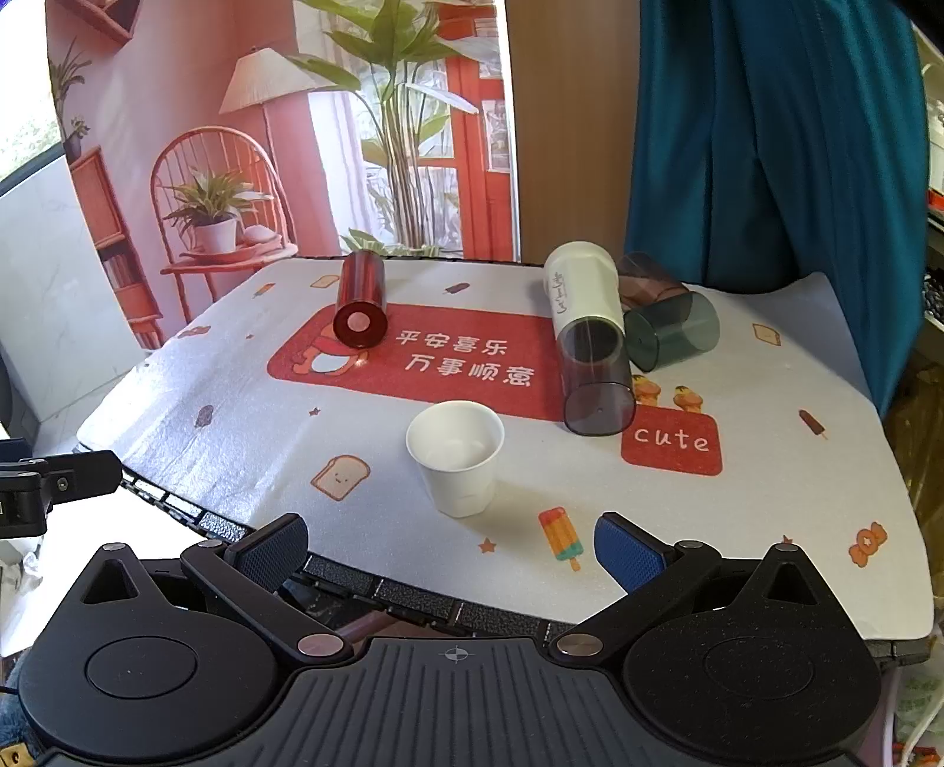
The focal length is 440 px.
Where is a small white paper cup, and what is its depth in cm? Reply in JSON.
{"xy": [457, 438], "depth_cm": 31.8}
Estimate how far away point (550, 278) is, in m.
0.468
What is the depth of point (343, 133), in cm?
72.8
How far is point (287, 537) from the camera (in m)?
0.117
